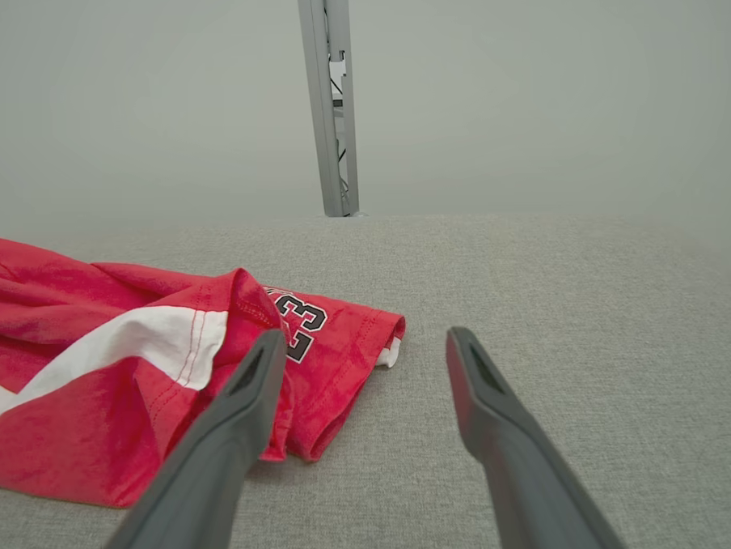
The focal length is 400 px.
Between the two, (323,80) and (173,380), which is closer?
(173,380)

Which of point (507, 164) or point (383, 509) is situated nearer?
point (383, 509)

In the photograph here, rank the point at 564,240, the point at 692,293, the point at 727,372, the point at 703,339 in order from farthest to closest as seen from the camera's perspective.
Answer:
the point at 564,240, the point at 692,293, the point at 703,339, the point at 727,372

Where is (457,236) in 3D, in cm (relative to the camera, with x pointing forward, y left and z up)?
(40.5, -9.1, 3.7)

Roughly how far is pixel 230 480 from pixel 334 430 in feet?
0.474

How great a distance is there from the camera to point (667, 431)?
20.4 cm

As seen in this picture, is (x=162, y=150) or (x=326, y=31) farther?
(x=162, y=150)

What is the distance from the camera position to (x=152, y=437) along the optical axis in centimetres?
19.7

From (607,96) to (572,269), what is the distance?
447 mm

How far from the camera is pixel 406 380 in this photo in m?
0.237

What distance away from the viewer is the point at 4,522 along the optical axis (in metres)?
0.175

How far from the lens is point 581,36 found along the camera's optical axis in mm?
597

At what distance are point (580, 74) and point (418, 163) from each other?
0.273m

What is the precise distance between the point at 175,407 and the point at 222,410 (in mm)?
130

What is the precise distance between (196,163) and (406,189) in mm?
376

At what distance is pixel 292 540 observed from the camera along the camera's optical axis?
0.550ft

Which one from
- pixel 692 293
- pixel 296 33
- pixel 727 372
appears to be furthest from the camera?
pixel 296 33

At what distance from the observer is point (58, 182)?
0.736 meters

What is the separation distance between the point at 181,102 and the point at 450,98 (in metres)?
0.435

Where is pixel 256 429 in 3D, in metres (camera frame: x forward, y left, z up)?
(0.080, 0.023, -0.032)

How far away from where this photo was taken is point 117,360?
195 millimetres

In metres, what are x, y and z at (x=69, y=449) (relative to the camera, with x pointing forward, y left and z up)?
(0.182, 0.144, -0.085)

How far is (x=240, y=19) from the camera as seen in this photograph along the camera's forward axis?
60.2 centimetres
